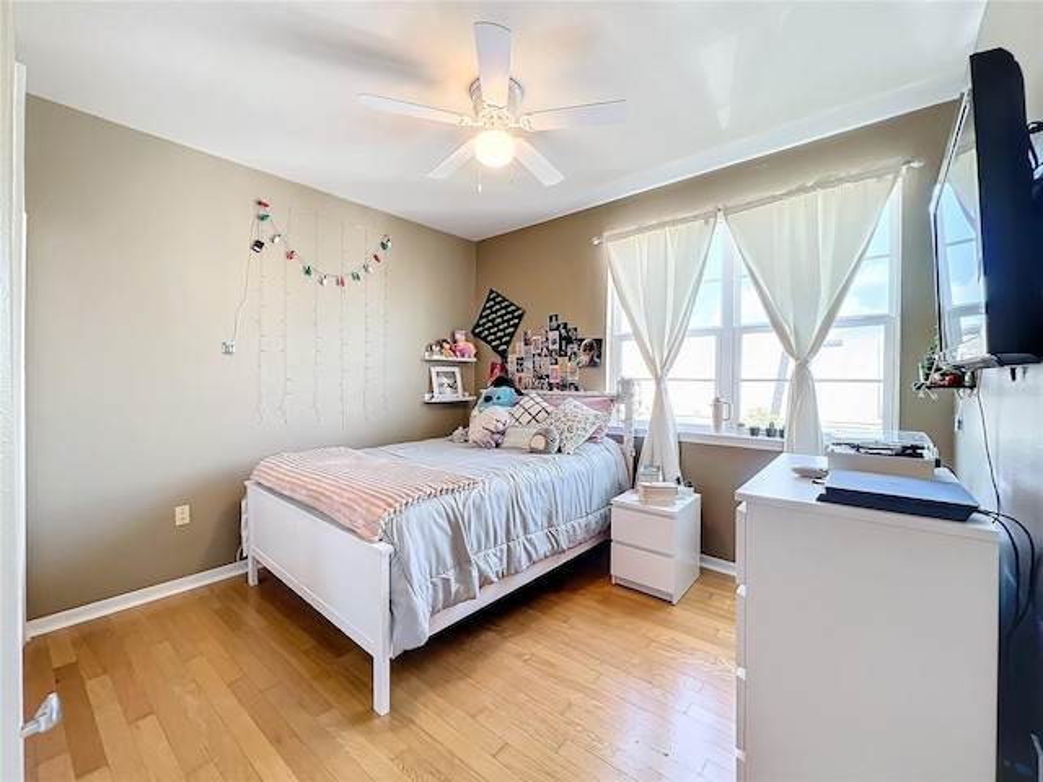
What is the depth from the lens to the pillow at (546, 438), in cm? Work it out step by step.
Edges: (529, 441), (559, 441)
Actual size across the line of sight ~ 19.6 cm
Size in the image = 559 - 529 = 30 px
Focal length ~ 440 px
Distance from the camera = focal length * actual size / size in the image = 440 * 19.6 / 30 = 287.5 cm
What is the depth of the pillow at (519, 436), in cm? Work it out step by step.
Edges: (500, 447), (542, 426)
Actual size across the line of sight ~ 33.9 cm
Size in the image = sqrt((542 - 500)**2 + (447 - 426)**2) = 47 px
Distance from the camera = focal length * actual size / size in the image = 440 * 33.9 / 47 = 317.4 cm
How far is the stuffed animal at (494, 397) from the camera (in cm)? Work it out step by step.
Edges: (477, 400), (520, 396)
Actual size across the line of sight ~ 36.1 cm
Size in the image = sqrt((520 - 477)**2 + (400 - 396)**2) = 43 px
Distance from the camera = focal length * actual size / size in the image = 440 * 36.1 / 43 = 369.4 cm
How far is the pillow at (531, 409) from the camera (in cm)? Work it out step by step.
Edges: (510, 410), (553, 410)
Actual size across the line of sight ~ 33.0 cm
Size in the image = 553 - 510 = 43 px
Distance from the camera = focal length * actual size / size in the image = 440 * 33.0 / 43 = 337.7 cm
